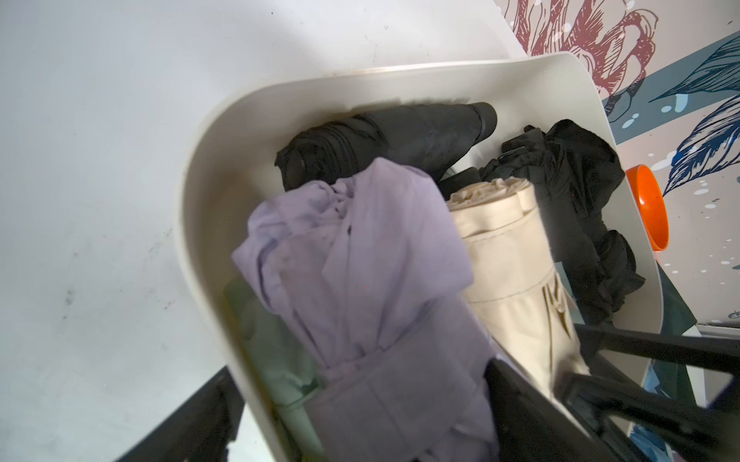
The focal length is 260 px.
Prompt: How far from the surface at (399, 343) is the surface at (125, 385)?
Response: 125 mm

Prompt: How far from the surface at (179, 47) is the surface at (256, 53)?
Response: 42 mm

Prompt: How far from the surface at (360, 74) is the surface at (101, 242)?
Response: 133 mm

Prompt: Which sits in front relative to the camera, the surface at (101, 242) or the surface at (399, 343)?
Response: the surface at (399, 343)

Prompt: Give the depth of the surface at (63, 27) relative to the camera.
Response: 122 mm

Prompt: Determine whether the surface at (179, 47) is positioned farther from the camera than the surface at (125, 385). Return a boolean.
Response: true

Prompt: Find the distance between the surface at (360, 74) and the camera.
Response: 102 mm

